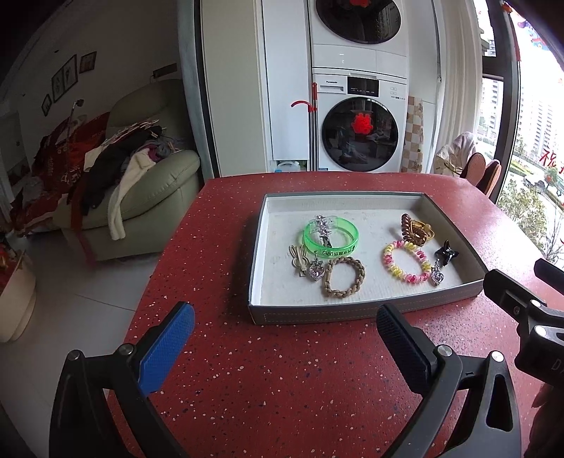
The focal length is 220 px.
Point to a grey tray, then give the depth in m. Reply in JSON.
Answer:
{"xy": [353, 312], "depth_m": 0.188}

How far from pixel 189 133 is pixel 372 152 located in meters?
1.134

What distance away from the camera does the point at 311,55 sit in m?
0.888

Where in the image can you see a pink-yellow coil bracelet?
[405,261]

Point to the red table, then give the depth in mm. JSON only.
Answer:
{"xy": [282, 388], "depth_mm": 155}

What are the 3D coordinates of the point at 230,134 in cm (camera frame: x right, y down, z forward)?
(-26.2, -52.3, 95.0)

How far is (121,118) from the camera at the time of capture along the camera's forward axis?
1.061 metres

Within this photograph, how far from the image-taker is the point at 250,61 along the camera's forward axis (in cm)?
71.4

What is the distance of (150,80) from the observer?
1.268m

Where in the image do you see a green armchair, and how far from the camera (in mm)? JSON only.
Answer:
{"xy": [141, 197], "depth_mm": 771}

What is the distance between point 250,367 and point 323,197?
0.879 feet

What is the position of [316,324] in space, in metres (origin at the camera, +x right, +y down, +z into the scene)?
(0.032, 0.082, 0.203)

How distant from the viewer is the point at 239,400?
0.146 meters

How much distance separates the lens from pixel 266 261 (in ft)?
0.893

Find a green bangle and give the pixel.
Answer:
(331, 236)

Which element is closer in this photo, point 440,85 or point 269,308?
point 269,308

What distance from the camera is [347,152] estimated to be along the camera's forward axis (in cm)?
123.8

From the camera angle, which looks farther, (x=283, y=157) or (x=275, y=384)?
(x=283, y=157)

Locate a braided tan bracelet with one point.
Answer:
(344, 277)

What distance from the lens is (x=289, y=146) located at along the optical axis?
4.226ft

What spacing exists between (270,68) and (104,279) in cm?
159.8

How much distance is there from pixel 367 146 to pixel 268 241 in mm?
1198

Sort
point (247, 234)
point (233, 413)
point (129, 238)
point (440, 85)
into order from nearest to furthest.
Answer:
point (233, 413) → point (247, 234) → point (129, 238) → point (440, 85)
